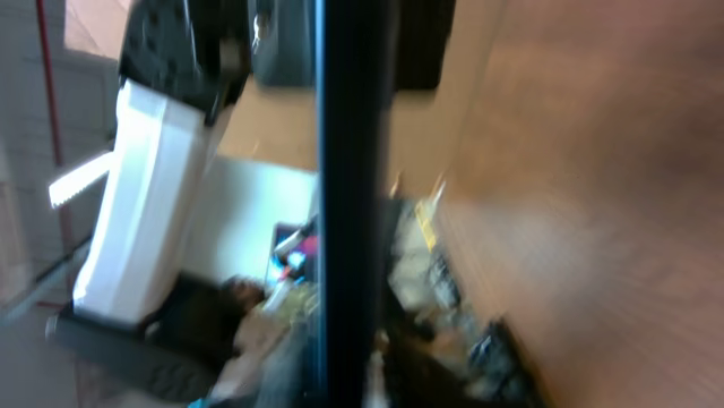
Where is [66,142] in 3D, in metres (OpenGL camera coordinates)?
(-2.782, 0.570, -3.455)

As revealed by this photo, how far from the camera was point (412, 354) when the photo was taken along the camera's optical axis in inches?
2.84

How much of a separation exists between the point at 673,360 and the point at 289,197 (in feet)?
10.807

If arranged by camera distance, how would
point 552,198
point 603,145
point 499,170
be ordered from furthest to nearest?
point 499,170, point 552,198, point 603,145

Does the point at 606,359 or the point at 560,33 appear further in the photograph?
the point at 560,33

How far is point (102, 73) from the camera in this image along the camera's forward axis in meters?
3.253

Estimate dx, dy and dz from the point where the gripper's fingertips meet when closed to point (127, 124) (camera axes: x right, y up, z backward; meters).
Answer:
(-0.143, 0.083, -0.131)

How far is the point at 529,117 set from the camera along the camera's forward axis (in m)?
0.563

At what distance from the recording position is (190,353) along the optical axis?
0.942ft

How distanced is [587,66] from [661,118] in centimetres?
14.6

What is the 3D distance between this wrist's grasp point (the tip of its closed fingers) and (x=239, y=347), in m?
0.259

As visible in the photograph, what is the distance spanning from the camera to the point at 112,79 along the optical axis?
3281 millimetres

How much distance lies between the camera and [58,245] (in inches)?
143.85

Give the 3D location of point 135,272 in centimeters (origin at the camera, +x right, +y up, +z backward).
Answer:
(-16.4, -5.2, -26.8)

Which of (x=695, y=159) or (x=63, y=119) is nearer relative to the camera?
(x=695, y=159)

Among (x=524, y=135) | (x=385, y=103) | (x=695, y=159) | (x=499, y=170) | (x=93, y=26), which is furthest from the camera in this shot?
(x=93, y=26)

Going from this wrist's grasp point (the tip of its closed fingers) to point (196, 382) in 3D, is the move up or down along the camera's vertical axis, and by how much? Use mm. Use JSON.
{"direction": "down", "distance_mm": 109}

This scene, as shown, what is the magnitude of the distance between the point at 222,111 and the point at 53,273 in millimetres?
4587

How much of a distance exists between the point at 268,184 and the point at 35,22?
7.433 ft

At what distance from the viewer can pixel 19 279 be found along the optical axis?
11.031ft

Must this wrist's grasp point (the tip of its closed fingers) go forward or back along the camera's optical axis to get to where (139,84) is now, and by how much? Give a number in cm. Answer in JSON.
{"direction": "forward", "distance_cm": 11.9}

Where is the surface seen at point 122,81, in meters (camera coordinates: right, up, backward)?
(-0.139, 0.071, -0.214)

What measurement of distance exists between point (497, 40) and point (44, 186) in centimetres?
424.0

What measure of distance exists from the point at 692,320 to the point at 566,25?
16.36 inches

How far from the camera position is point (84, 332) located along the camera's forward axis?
10.67 inches

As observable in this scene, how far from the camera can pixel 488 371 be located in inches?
19.21

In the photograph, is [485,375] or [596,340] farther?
[485,375]
